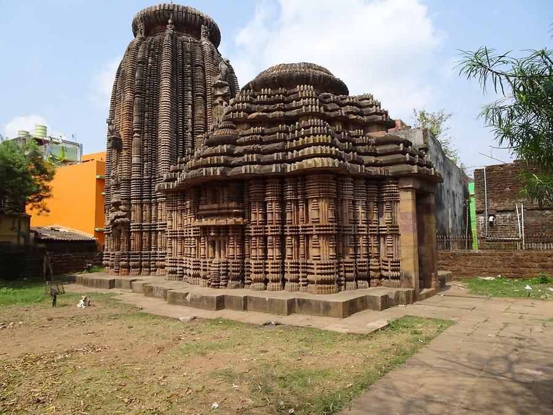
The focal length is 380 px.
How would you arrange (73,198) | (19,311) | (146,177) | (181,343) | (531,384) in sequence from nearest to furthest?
(531,384), (181,343), (19,311), (146,177), (73,198)

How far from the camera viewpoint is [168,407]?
4.25 m

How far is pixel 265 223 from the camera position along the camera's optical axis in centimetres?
1112

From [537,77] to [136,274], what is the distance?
17547 millimetres

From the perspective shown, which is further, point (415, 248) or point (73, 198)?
point (73, 198)

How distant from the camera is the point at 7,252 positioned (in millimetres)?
19391

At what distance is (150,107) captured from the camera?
1955 centimetres

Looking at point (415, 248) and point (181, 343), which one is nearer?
point (181, 343)

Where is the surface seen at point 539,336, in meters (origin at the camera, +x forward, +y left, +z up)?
(6.86, -4.76, -2.33)

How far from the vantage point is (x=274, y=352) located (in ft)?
20.4

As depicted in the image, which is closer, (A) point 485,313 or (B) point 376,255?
(A) point 485,313

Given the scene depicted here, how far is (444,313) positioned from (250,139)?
730cm

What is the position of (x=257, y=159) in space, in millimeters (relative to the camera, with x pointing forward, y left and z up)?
(11258, 557, 1424)

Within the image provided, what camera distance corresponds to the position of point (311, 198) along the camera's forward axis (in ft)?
34.2

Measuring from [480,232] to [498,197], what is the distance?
236 centimetres

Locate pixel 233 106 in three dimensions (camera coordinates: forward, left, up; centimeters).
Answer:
(1266, 143, 339)

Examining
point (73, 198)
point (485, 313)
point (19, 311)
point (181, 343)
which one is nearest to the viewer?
point (181, 343)

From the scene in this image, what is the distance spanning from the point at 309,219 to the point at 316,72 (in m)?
5.80

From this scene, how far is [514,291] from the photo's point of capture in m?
12.1

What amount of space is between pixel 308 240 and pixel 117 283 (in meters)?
9.34

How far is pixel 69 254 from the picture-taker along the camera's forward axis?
864 inches

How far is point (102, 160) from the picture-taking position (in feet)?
101

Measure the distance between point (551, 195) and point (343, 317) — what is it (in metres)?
4.98
